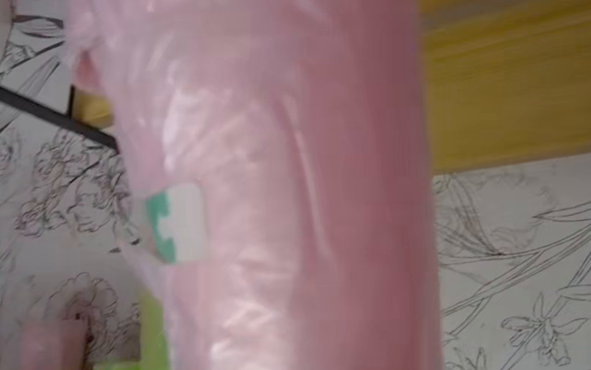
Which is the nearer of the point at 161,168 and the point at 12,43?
the point at 161,168

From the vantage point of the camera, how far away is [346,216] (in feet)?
0.197

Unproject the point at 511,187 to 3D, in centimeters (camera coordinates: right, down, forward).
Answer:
(14.0, 0.2, 31.2)

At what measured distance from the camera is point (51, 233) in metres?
0.533

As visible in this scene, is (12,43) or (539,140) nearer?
(539,140)

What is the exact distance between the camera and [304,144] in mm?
61

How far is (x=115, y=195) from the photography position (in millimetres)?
497

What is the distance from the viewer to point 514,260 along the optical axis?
0.985ft

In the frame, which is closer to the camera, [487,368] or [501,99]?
[487,368]

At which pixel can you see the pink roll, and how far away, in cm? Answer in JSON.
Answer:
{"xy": [282, 161], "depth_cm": 6.1}

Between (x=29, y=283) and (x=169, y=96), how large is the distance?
541 millimetres

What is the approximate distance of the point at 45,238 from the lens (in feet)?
1.754

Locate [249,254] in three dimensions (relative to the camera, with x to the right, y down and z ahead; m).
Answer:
(-0.005, 0.008, 0.061)

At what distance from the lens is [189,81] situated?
66 mm

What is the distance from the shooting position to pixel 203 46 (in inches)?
2.57

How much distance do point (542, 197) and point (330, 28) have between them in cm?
28.3
